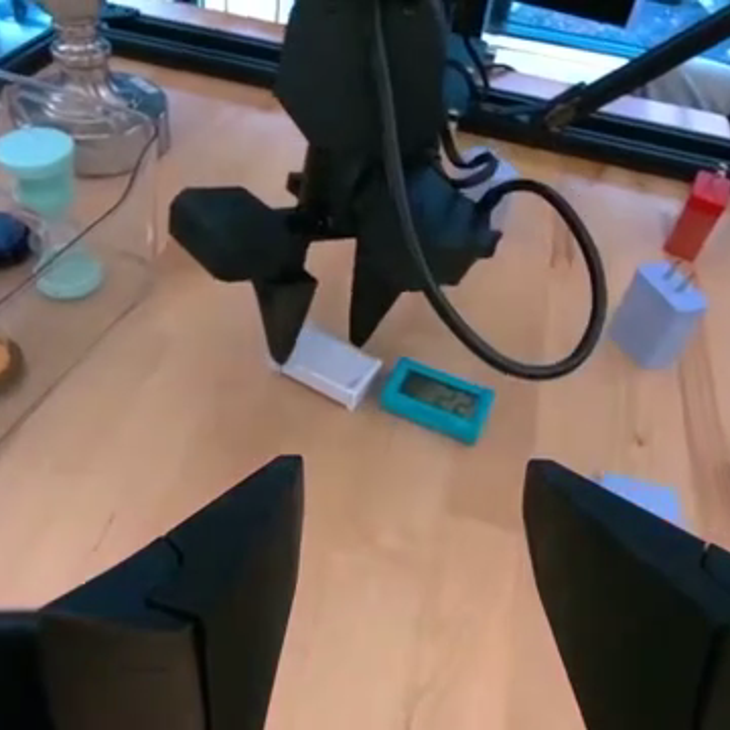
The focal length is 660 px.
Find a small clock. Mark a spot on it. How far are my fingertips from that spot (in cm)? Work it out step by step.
Where the fingertips would meet: pixel (411, 486), depth ≈ 11.0 cm
Small clock: pixel (428, 396), depth ≈ 39.5 cm
Forward = object depth - fingertip depth = 39.5 - 11.0 = 28.5 cm
Right of the fingertips ≈ 3.7 cm
Down from the fingertips ≈ -0.4 cm
Distance = sqrt(forward^2 + right^2 + down^2) = sqrt(28.5^2 + 3.7^2 + (-0.4)^2) = 28.7 cm
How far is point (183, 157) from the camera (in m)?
0.574
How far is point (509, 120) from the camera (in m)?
0.638
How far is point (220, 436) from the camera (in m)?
0.375
